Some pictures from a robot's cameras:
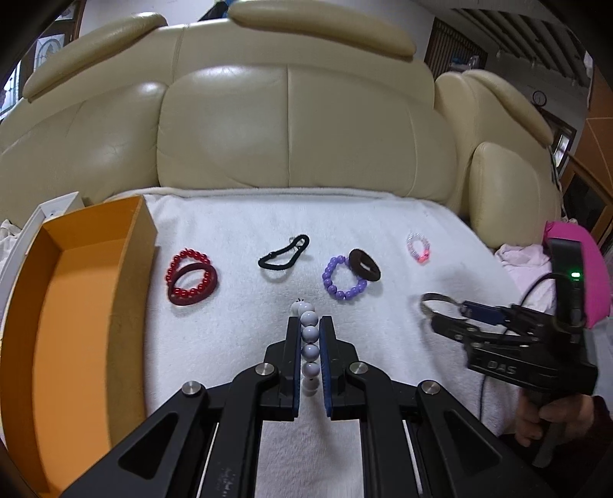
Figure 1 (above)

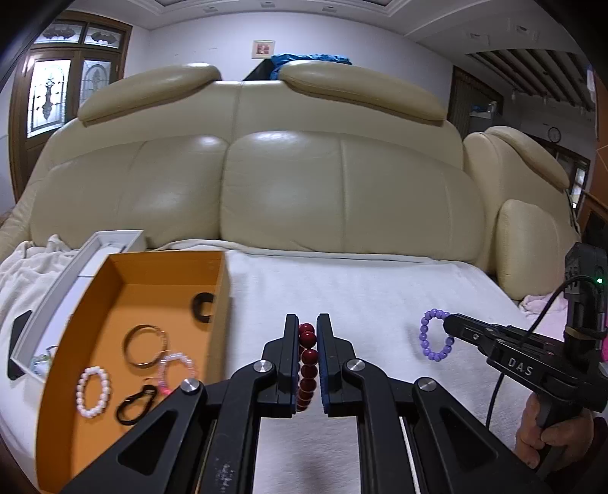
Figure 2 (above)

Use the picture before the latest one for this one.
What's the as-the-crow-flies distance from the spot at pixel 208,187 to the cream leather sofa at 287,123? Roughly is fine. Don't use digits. Seventeen centimetres.
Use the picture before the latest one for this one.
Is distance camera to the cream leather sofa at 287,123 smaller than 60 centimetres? Yes.
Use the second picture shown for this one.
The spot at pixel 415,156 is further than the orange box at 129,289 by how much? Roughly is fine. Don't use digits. Twenty centimetres.
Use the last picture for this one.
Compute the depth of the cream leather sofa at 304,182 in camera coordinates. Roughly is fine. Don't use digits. Forty-three centimetres.
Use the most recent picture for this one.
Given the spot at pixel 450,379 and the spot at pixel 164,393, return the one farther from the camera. The spot at pixel 450,379.
